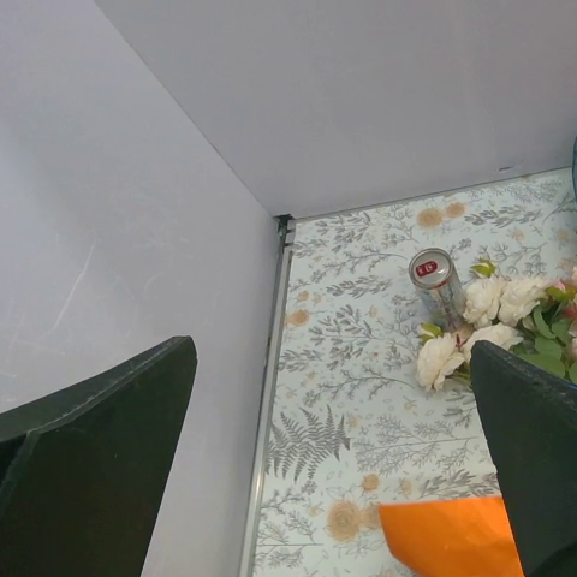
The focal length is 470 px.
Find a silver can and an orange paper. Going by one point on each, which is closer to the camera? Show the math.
Silver can: pixel (434, 277), depth ≈ 53.7 cm
Orange paper: pixel (460, 537), depth ≈ 43.8 cm
Comparison: 43.8 < 53.7
Closer: orange paper
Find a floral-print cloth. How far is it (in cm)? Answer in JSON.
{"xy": [362, 439], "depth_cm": 61.7}
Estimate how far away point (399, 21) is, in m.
0.538
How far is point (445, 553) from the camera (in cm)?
44.2
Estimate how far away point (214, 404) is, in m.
0.633
